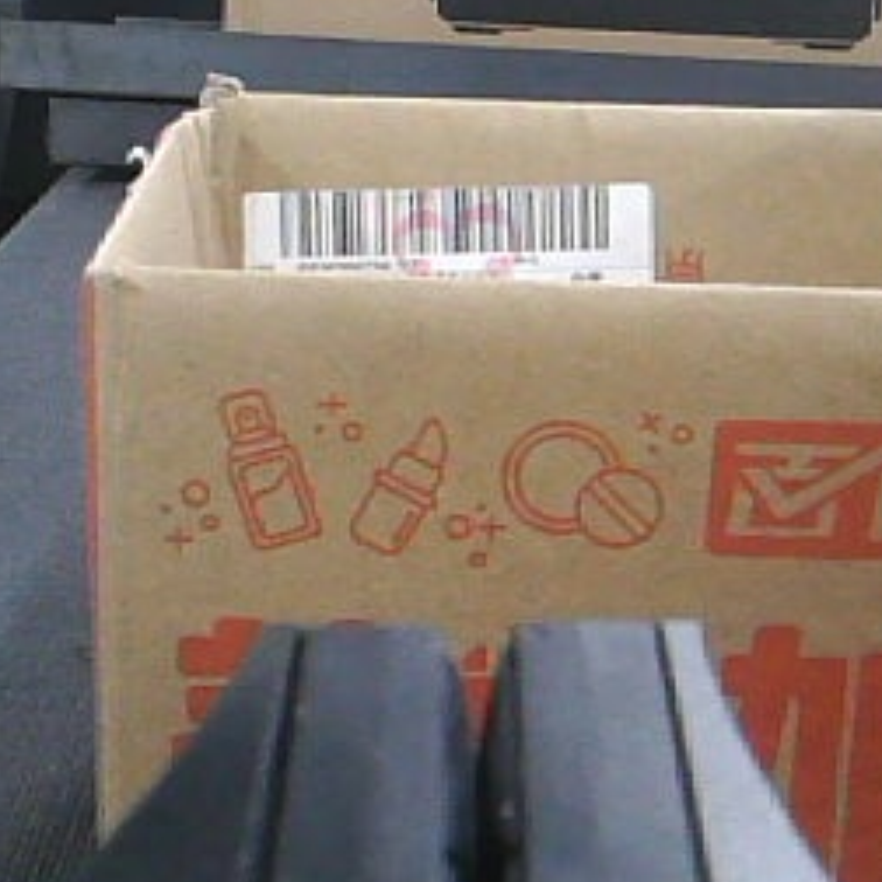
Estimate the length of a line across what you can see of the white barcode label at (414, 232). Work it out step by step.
Physical size ≈ 9.5 cm
Endpoints: (246, 232), (652, 232)
Size in the image = 652 − 246 = 406 px
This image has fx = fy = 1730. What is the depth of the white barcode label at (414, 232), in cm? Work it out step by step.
Depth = focal length × physical size ÷ size in the image = 1730 × 9.5 ÷ 406 = 40.5 cm
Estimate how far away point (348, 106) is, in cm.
40.2
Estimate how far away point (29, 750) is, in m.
0.40
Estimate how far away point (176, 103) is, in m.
0.90
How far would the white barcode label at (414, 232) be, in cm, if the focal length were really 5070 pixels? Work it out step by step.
Depth = focal length × physical size ÷ size in the image = 5070 × 9.5 ÷ 406 = 118.6 cm
